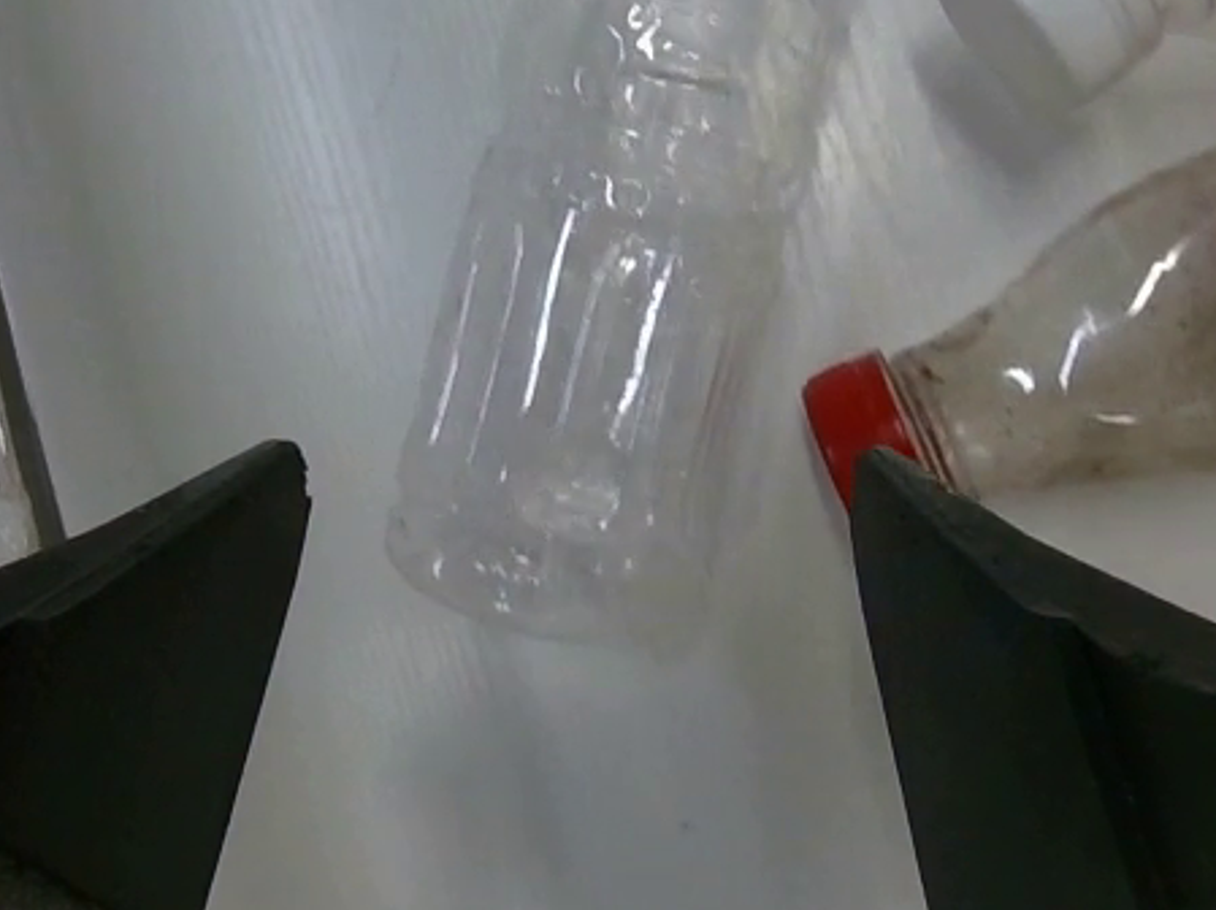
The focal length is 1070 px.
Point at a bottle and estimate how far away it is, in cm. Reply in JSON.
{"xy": [678, 28], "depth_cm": 24.5}
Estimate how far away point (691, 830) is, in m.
0.246
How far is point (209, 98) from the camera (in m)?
0.264
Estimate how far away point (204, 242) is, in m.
0.264
